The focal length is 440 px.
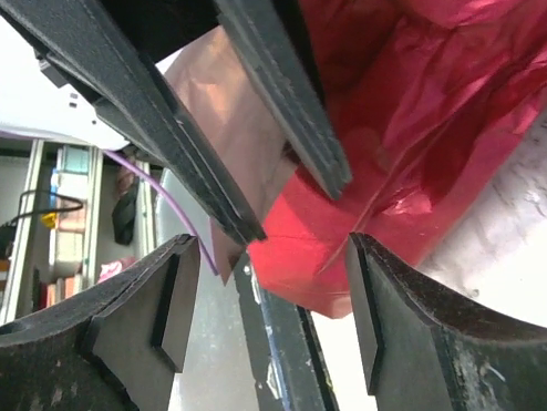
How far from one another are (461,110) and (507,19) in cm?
3.9

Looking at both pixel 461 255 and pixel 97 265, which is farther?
pixel 97 265

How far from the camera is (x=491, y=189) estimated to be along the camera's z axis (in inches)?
8.44

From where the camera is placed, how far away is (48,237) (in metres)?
2.35

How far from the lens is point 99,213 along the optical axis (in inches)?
104.47

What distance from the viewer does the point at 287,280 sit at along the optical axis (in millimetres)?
248

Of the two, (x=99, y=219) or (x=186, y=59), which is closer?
(x=186, y=59)

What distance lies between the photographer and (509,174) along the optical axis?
0.20 metres

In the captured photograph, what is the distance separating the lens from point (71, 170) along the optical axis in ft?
8.61

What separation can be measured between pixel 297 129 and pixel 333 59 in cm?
10.0

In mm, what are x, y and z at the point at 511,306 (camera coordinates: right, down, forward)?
(112, 48, 202)

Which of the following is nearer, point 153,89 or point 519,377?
point 519,377

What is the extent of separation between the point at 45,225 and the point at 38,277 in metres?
0.33

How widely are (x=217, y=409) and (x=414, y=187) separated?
0.50m

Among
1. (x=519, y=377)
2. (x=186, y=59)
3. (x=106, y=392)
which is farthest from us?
(x=186, y=59)

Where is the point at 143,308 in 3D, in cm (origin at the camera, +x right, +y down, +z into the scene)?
(-2.7, 2.2, 9.3)

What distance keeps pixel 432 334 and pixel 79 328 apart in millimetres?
55

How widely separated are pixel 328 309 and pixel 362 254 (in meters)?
0.16

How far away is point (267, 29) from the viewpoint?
88 millimetres

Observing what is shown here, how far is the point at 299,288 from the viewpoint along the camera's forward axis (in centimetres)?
24.9

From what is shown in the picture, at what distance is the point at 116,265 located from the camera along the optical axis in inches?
88.86

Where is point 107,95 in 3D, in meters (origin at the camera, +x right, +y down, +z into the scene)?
(-0.034, -0.023, 0.090)

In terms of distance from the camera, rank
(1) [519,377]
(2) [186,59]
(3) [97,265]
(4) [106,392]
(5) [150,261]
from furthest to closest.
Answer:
1. (3) [97,265]
2. (2) [186,59]
3. (5) [150,261]
4. (4) [106,392]
5. (1) [519,377]
